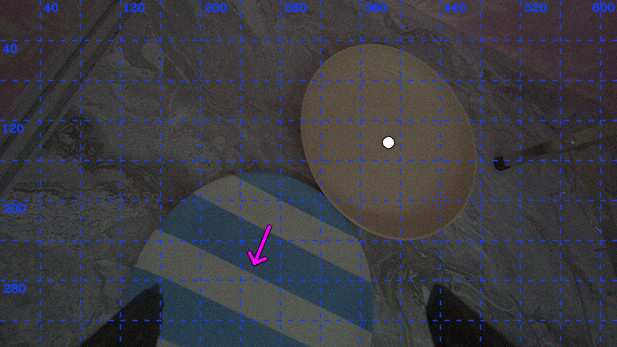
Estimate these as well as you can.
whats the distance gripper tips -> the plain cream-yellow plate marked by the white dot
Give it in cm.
24.4cm
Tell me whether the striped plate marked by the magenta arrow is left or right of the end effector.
left
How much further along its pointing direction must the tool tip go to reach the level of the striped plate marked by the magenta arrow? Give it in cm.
11.0cm
